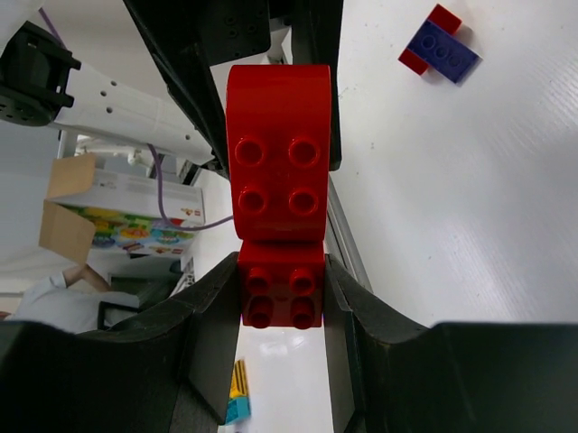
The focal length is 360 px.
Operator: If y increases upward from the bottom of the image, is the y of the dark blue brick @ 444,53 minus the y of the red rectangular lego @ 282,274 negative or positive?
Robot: positive
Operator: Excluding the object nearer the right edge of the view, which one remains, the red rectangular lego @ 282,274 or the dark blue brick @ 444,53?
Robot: the red rectangular lego
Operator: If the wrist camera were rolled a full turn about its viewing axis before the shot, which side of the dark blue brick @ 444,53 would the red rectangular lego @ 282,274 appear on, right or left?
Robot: left
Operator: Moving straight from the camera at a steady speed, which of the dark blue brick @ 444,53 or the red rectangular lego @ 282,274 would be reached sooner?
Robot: the red rectangular lego
